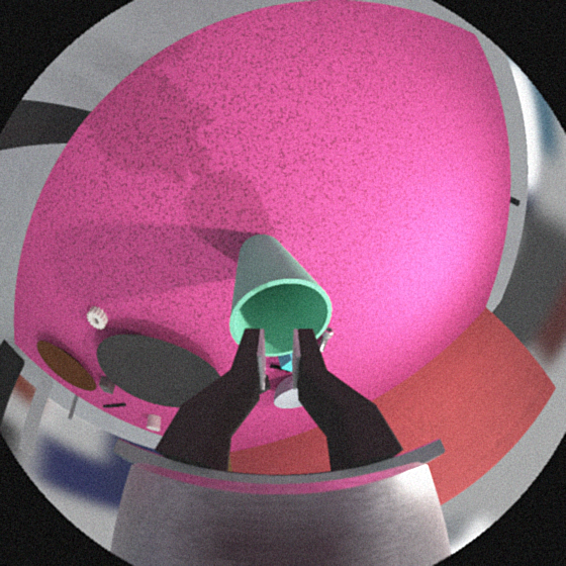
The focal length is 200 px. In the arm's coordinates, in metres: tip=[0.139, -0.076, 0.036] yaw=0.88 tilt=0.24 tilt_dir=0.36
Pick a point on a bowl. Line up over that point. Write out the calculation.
Bowl: at (288, 397)
Going straight down, the gripper lands at: (252, 243)
Gap right in the image: about 0.047 m
Gap up in the image: about -0.346 m
Image right, in the arm's axes = (cos(yaw), sin(yaw)) = (cos(0.88), sin(0.88)) = (0.637, 0.771)
Image up, in the arm's axes = (-sin(yaw), cos(yaw)) = (-0.771, 0.637)
Move = gap right * image right + gap up * image up = 0.047 * (0.637, 0.771) + (-0.346) * (-0.771, 0.637) = (0.297, -0.184) m
New position = tip + move = (0.139, -0.076) + (0.297, -0.184) = (0.436, -0.260) m
Distance to move = sqrt(0.297^2 + (-0.184)^2) = 0.349 m
Lined up already (within 0.02 m)? 0.349 >= 0.02, so no
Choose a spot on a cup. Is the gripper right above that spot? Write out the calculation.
Cup: at (276, 300)
Going straight down, the gripper lands at: (252, 243)
Gap right in the image: about 0.017 m
Gap up in the image: about -0.044 m
Image right, in the arm's axes = (cos(yaw), sin(yaw)) = (cos(0.88), sin(0.88)) = (0.637, 0.771)
Image up, in the arm's axes = (-sin(yaw), cos(yaw)) = (-0.771, 0.637)
Move = gap right * image right + gap up * image up = 0.017 * (0.637, 0.771) + (-0.044) * (-0.771, 0.637) = (0.045, -0.015) m
New position = tip + move = (0.139, -0.076) + (0.045, -0.015) = (0.184, -0.091) m
Distance to move = sqrt(0.045^2 + (-0.015)^2) = 0.047 m
Lined up (within 0.02 m)? 0.047 >= 0.02, so no
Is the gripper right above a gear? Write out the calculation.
Gear: at (98, 314)
Going straight down, the gripper lands at: (252, 243)
Gap right in the image: about -0.230 m
Gap up in the image: about -0.071 m
Image right, in the arm's axes = (cos(yaw), sin(yaw)) = (cos(0.88), sin(0.88)) = (0.637, 0.771)
Image up, in the arm's axes = (-sin(yaw), cos(yaw)) = (-0.771, 0.637)
Move = gap right * image right + gap up * image up = -0.230 * (0.637, 0.771) + (-0.071) * (-0.771, 0.637) = (-0.092, -0.223) m
New position = tip + move = (0.139, -0.076) + (-0.092, -0.223) = (0.047, -0.299) m
Distance to move = sqrt((-0.092)^2 + (-0.223)^2) = 0.241 m
Lined up (within 0.02 m)? 0.241 >= 0.02, so no
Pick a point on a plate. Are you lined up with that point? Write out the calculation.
Plate: at (154, 369)
Going straight down, the gripper lands at: (252, 243)
Gap right in the image: about -0.197 m
Gap up in the image: about -0.210 m
Image right, in the arm's axes = (cos(yaw), sin(yaw)) = (cos(0.88), sin(0.88)) = (0.637, 0.771)
Image up, in the arm's axes = (-sin(yaw), cos(yaw)) = (-0.771, 0.637)
Move = gap right * image right + gap up * image up = -0.197 * (0.637, 0.771) + (-0.210) * (-0.771, 0.637) = (0.036, -0.286) m
New position = tip + move = (0.139, -0.076) + (0.036, -0.286) = (0.175, -0.362) m
Distance to move = sqrt(0.036^2 + (-0.286)^2) = 0.288 m
Lined up (within 0.02 m)? 0.288 >= 0.02, so no
